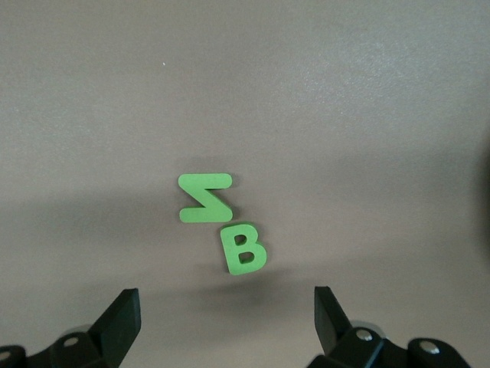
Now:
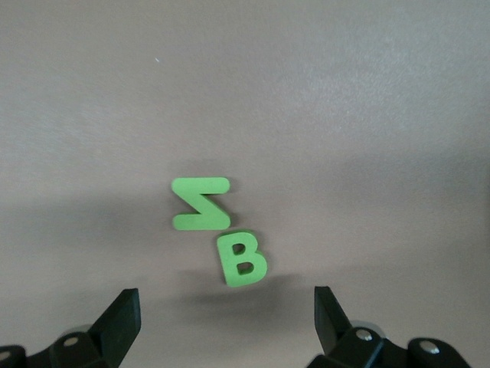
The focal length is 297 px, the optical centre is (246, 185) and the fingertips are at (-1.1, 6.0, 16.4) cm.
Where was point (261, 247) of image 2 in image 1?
[261, 238]
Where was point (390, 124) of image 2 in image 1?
[380, 124]
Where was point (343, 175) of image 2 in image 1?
[337, 171]
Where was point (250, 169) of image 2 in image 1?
[251, 166]
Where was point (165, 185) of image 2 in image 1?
[172, 181]
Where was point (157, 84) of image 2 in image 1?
[164, 86]
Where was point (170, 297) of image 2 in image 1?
[176, 284]
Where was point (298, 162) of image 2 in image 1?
[296, 159]
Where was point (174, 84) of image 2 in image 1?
[180, 86]
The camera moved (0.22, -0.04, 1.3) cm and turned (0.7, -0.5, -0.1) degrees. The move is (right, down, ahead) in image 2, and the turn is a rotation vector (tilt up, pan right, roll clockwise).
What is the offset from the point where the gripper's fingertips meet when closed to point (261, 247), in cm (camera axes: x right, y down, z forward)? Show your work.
Same point in image 1: (261, 238)
Lens distortion: small
Corrected for the turn = (261, 238) rotated by (-0.7, 0.5, 0.1) degrees = (264, 242)
Parallax in y = 242 - 247 = -5 px, too small to triangulate
Estimated depth: about 17.7 cm
Right of the camera = (x - centre x) * depth / focal length = (261 - 246) * 17.7 / 297 = 0.9 cm
Down from the camera = (y - centre y) * depth / focal length = (247 - 185) * 17.7 / 297 = 3.7 cm
From the fingertips = (right, down, depth) - fingertips = (0.9, 3.7, 17.7) - (-1.1, 6.0, 16.4) = (2.0, -2.3, 1.3) cm
Between the fingers? no
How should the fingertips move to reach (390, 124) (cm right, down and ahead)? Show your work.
Same point in image 1: (380, 124)
Lens distortion: small
Corrected for the turn = (380, 124) rotated by (-0.7, 0.5, 0.1) degrees = (383, 128)
Parallax in x = 383 - 390 = -7 px, too small to triangulate
Estimated depth: about 17.0 cm
Right of the camera = (x - centre x) * depth / focal length = (390 - 246) * 17.0 / 297 = 8.2 cm
Down from the camera = (y - centre y) * depth / focal length = (124 - 185) * 17.0 / 297 = -3.5 cm
From the fingertips = (right, down, depth) - fingertips = (8.2, -3.5, 17.0) - (-1.1, 6.0, 16.4) = (9.3, -9.5, 0.6) cm
Between the fingers? no
